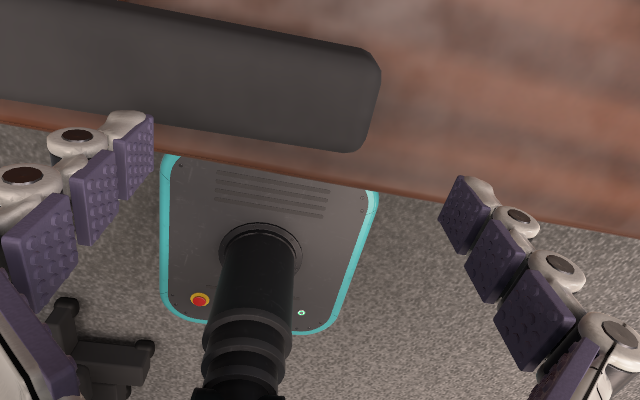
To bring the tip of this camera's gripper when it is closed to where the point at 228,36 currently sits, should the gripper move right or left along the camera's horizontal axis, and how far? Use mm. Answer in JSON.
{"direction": "left", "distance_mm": 31}

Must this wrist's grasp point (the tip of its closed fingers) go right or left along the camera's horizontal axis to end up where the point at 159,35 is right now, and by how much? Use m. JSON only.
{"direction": "left", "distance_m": 0.057}

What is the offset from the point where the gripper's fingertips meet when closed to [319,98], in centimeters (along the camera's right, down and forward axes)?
(0.4, -3.1, 1.0)

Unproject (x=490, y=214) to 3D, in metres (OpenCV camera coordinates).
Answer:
(0.060, 0.005, 0.134)

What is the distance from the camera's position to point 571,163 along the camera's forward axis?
220mm

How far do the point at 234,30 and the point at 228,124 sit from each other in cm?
3.8

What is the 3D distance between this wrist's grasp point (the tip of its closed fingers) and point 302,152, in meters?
0.06

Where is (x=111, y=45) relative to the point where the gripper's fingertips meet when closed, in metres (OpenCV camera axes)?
(-0.075, -0.048, -0.004)

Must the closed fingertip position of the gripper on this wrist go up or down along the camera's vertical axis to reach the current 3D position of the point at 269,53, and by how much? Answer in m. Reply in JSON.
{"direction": "up", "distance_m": 0.047}

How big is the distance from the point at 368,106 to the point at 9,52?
5.59 inches

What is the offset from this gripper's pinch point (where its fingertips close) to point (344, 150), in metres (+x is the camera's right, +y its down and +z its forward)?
(0.016, -0.011, 0.026)

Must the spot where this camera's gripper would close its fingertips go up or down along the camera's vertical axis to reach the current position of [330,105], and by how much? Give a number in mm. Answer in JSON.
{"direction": "up", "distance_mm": 29}

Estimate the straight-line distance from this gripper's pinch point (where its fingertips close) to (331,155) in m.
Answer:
0.07

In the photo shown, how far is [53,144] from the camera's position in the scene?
0.10m

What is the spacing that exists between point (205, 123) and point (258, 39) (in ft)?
0.14

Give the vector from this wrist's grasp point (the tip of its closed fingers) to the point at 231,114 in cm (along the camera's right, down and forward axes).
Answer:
(-3.3, -2.5, 1.3)

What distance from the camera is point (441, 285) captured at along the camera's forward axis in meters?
1.31

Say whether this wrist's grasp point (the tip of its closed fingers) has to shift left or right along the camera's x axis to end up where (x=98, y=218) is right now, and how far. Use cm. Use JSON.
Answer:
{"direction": "left", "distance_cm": 5.8}

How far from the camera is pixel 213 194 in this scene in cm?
80.8

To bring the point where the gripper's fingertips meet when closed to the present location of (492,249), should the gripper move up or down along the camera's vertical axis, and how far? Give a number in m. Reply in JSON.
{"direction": "down", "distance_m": 0.027}
